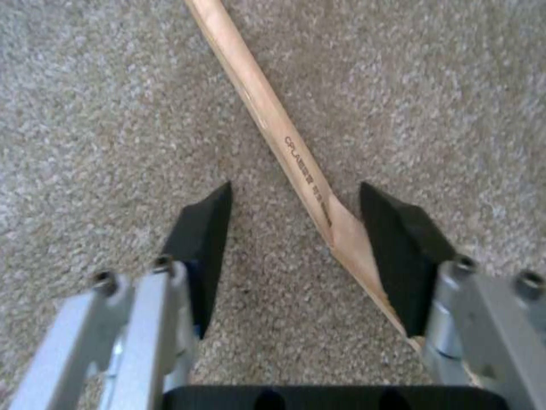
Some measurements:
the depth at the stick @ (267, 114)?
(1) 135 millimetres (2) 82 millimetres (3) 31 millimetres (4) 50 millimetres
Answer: (1) 135 millimetres
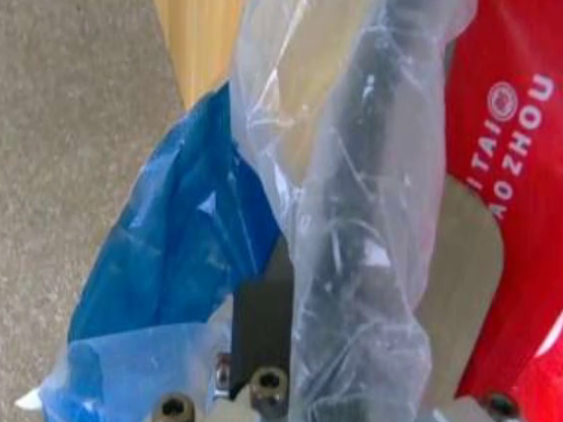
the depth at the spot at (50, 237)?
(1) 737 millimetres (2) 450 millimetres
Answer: (2) 450 millimetres
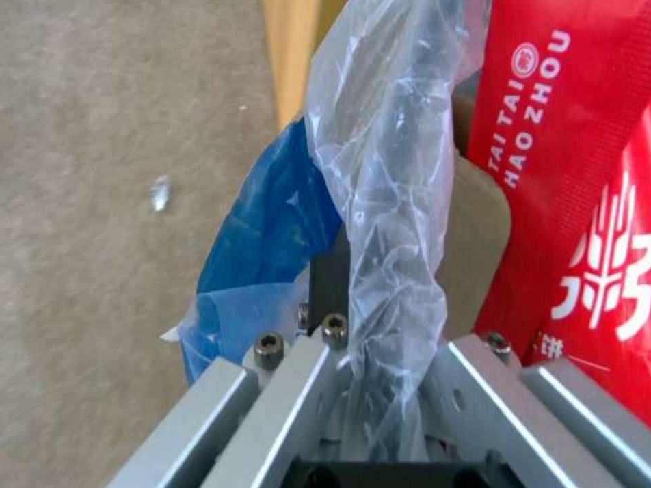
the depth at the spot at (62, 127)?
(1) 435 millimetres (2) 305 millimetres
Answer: (1) 435 millimetres
